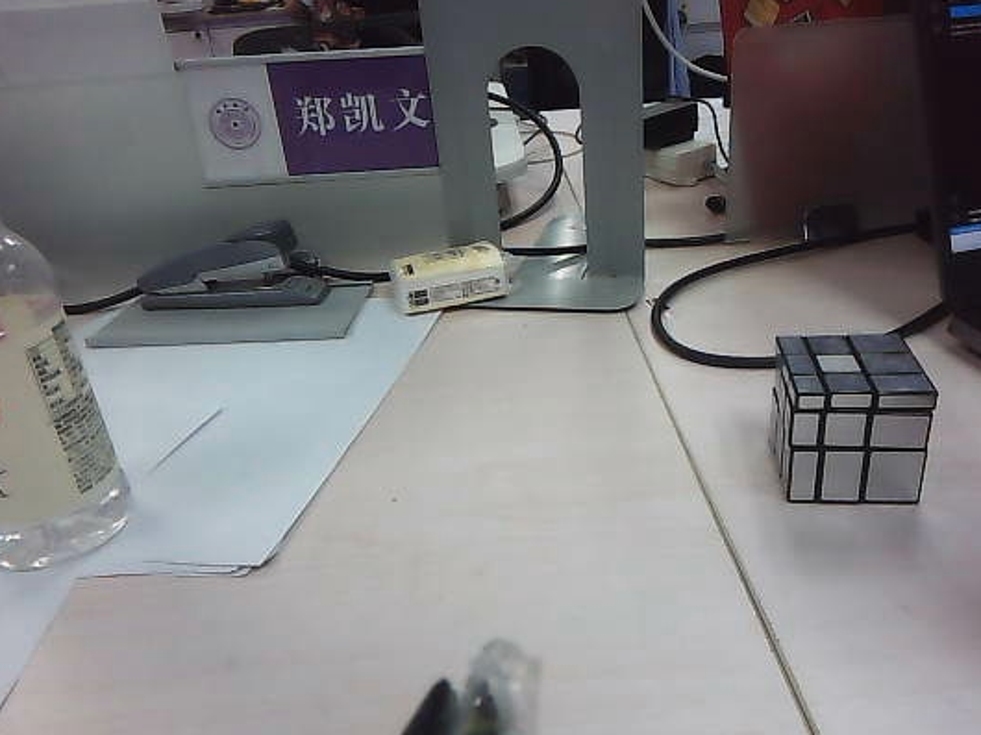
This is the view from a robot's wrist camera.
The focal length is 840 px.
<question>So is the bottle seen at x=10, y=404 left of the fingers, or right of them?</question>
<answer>Left</answer>
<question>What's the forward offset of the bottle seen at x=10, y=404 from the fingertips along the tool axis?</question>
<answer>21.5 cm</answer>
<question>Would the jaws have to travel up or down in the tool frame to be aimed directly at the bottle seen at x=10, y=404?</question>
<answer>Down</answer>
